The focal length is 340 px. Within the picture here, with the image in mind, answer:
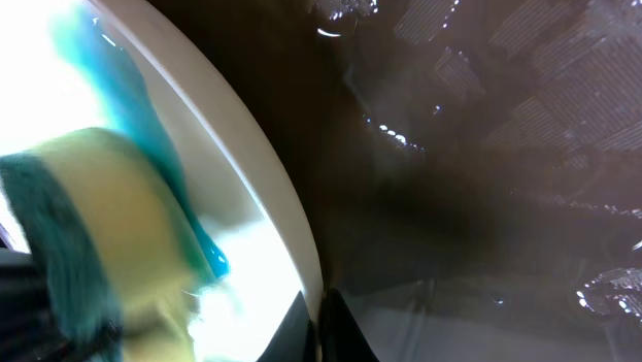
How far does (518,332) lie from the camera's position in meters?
0.075

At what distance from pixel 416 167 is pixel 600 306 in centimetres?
4.3

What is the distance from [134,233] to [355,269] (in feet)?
0.210

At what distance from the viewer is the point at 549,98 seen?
0.052 metres

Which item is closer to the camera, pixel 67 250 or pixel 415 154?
pixel 415 154

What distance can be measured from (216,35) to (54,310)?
0.288ft

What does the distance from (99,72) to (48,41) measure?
0.081 ft

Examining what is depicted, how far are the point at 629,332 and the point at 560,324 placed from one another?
0.034 ft

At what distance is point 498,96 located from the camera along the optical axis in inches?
2.16

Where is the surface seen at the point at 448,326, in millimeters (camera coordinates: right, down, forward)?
(32, 37, 84)

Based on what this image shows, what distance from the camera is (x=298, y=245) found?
0.083 meters

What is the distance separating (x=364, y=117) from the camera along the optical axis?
0.068 meters

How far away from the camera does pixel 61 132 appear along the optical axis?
13.3cm

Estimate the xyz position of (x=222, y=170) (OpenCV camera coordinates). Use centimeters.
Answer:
(-2.9, -0.3, 9.7)

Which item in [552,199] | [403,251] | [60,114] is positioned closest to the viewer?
[552,199]

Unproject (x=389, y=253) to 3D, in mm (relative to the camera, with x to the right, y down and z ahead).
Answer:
(17, 18, 82)

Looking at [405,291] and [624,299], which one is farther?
[405,291]

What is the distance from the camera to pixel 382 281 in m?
0.088

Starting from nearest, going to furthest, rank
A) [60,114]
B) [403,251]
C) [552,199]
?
[552,199], [403,251], [60,114]

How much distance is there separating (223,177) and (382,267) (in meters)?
0.052

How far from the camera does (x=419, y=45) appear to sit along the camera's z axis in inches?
2.23

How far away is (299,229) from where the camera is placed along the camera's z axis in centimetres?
8.3
